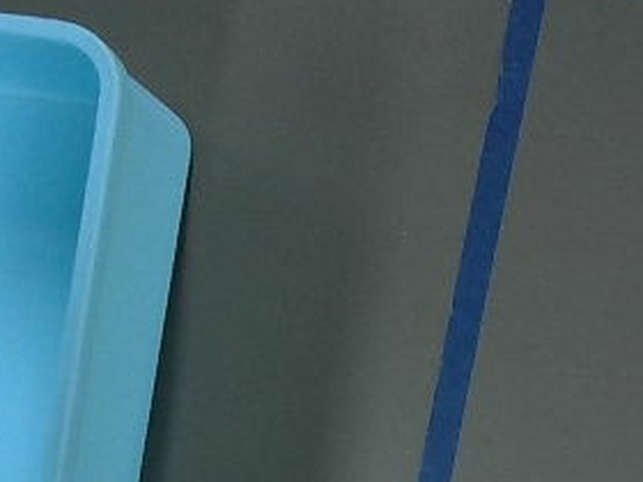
Camera-to-bin @ column 136, row 405 range?

0.325 m from the camera.

depth of the point at column 586, row 207

About 0.330 m.

please estimate depth for the point at column 570, row 83

Approximately 0.331 m.

Report the depth value at the point at column 37, row 164.

Its depth is about 0.349 m.

Given 0.2 m, is the point at column 324, row 281 nearer the camera than that?

No

Give me the range from the camera to the point at column 621, row 113.

About 0.329 m.

Quick sanity check: the point at column 203, row 49 more than 0.1 m out from the camera?

Yes

